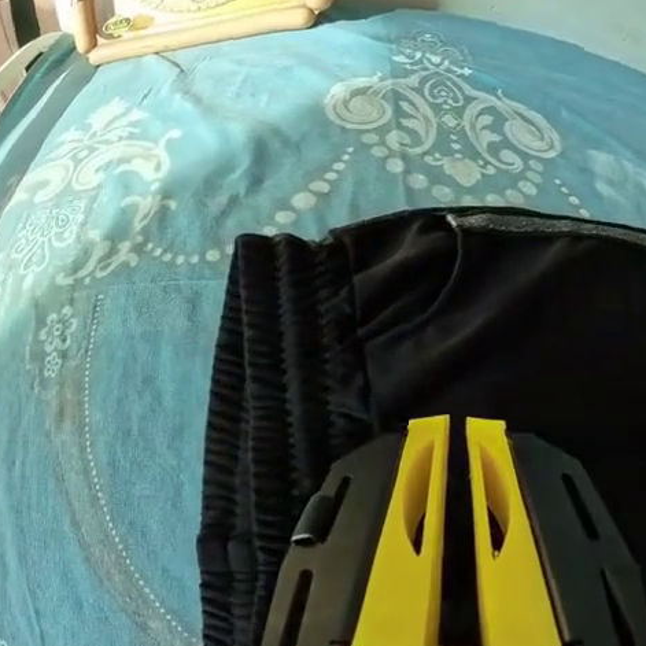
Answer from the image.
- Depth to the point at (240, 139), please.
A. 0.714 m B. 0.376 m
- B.
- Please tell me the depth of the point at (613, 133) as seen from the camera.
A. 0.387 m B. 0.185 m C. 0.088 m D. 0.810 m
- A.
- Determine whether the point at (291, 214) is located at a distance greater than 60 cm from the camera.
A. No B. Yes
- A.
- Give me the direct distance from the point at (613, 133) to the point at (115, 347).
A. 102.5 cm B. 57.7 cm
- B.
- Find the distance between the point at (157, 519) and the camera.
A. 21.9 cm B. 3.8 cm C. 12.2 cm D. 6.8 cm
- A.
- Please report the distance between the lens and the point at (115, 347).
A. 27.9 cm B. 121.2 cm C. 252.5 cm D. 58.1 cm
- A.
